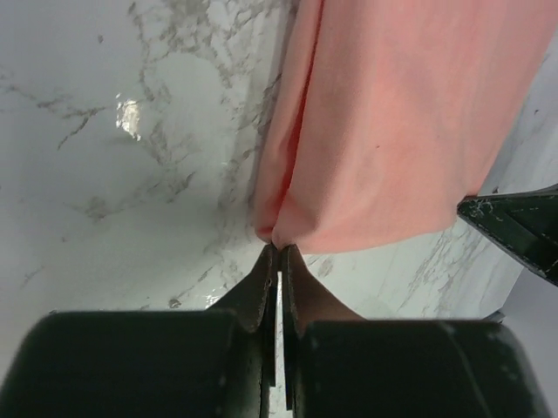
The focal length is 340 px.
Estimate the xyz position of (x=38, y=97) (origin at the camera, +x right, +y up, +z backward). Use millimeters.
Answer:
(-64, 30, -88)

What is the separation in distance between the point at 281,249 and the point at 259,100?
0.190 feet

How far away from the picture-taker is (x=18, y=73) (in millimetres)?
84

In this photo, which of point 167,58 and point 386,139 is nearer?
point 167,58

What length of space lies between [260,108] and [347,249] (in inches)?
3.76

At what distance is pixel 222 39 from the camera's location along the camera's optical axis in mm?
113

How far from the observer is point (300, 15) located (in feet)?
0.41

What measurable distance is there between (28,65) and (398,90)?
14.2 centimetres

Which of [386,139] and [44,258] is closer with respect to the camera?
[44,258]

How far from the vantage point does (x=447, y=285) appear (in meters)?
0.38

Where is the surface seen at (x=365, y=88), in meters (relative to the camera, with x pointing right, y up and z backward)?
(0.032, 0.048, -0.133)

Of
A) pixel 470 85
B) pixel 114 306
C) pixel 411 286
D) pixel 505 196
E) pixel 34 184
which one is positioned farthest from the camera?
pixel 411 286

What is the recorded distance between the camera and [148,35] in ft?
0.32

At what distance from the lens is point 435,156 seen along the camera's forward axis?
0.21 meters

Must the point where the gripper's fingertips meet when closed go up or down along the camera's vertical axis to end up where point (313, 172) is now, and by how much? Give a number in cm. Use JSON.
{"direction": "up", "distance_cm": 3.4}

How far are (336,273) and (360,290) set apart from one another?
1.66 inches

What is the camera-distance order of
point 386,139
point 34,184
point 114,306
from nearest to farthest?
point 34,184
point 114,306
point 386,139

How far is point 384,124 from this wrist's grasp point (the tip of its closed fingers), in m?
0.08

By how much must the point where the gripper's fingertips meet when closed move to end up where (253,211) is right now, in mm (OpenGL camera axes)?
(-12, 18, -2)

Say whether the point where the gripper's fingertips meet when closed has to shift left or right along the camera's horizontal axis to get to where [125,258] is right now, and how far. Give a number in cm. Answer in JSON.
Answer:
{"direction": "left", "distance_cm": 5.5}

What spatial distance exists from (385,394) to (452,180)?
0.24 meters

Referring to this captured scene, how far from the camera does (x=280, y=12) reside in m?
0.12

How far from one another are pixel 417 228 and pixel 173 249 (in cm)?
16.9

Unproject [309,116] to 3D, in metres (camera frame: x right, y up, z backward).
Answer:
(0.010, 0.038, -0.136)

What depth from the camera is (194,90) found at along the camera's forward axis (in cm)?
11.4

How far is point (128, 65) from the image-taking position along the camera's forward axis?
9.9 centimetres

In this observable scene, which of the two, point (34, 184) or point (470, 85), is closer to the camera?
point (34, 184)
